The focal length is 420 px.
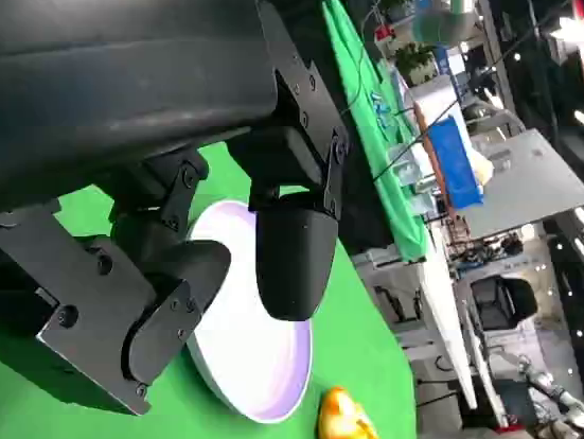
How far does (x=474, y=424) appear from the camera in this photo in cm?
232.9

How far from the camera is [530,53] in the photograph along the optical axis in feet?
14.110

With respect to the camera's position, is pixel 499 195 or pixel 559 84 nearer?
pixel 499 195

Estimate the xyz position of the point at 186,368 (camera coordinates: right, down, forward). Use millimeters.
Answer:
(-76, 107, 294)

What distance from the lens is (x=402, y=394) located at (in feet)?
2.538

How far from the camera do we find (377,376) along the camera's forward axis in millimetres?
675

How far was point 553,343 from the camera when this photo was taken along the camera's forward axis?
3979 mm

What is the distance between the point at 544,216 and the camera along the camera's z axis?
126.4cm

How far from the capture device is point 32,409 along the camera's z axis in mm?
193

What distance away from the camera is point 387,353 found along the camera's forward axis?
766mm

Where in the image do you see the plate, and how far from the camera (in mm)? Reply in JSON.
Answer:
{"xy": [258, 382], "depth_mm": 361}

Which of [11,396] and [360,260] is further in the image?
[360,260]

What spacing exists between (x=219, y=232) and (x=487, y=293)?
301.2cm

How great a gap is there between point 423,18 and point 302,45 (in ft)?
2.989

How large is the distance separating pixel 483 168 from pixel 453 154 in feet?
0.363

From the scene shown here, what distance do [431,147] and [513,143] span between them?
0.684 meters

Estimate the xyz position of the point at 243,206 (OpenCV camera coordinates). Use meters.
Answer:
(-0.046, -0.012, 0.396)

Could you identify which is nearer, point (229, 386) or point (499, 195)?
point (229, 386)
